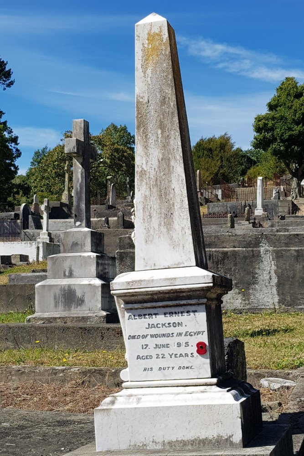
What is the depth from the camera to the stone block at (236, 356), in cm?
490.2
